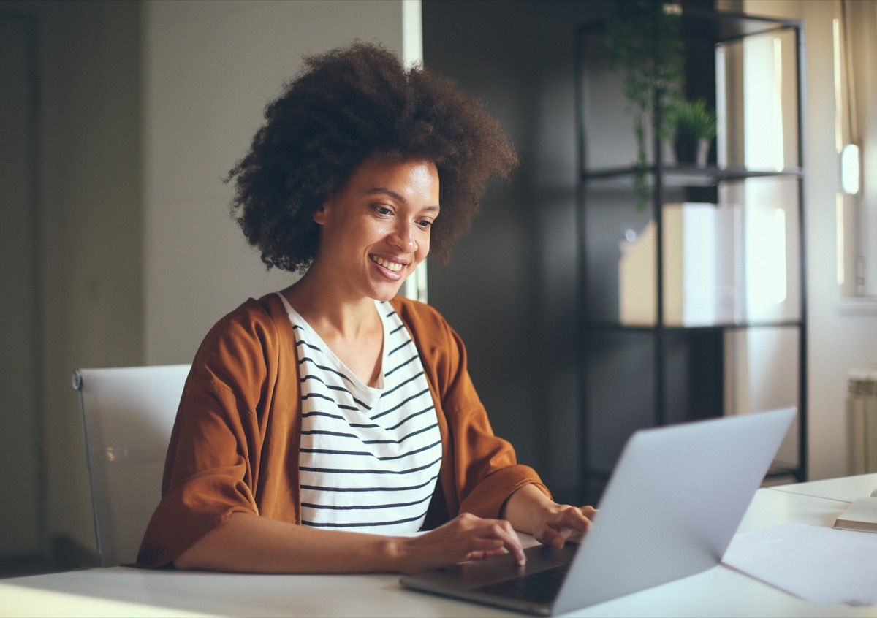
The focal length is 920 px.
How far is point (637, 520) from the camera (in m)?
0.909
